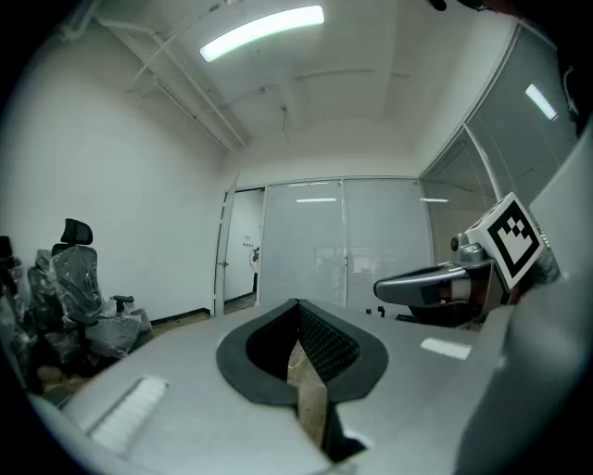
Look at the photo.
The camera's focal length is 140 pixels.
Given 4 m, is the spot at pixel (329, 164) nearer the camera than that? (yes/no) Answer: yes
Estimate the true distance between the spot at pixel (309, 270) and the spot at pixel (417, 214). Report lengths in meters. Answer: 1.64
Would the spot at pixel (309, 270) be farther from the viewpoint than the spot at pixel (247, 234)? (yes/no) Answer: no
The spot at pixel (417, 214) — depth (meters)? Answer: 1.54
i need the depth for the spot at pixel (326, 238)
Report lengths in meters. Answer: 1.79
